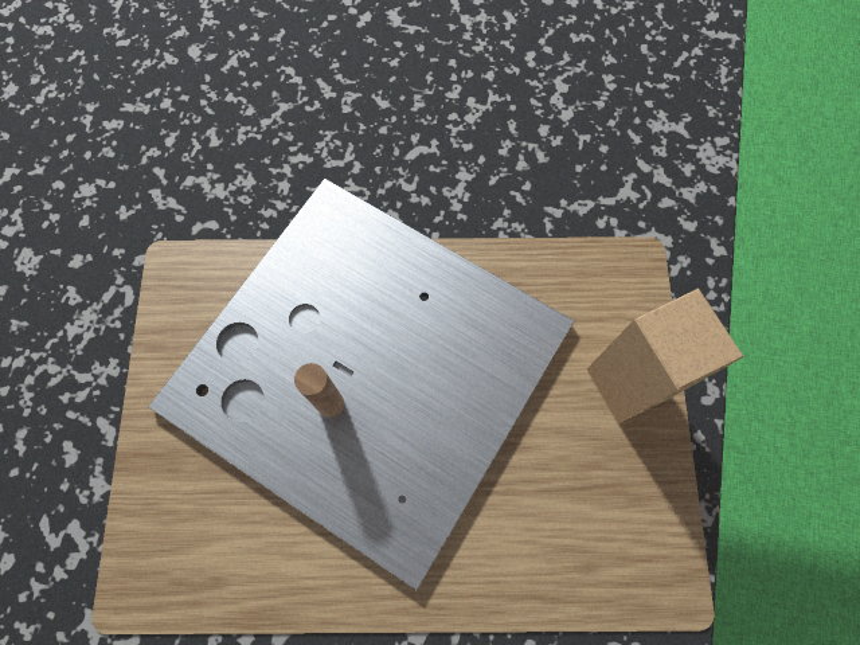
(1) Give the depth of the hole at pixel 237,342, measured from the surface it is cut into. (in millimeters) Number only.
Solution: 6
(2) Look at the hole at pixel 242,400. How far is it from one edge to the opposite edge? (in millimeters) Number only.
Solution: 26
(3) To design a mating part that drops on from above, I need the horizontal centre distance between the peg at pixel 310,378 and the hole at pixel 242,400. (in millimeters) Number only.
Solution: 53
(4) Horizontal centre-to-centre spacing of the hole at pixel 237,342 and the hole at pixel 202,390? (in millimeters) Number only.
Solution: 35
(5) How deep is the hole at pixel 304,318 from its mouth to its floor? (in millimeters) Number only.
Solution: 3
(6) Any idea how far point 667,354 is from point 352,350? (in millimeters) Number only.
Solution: 185
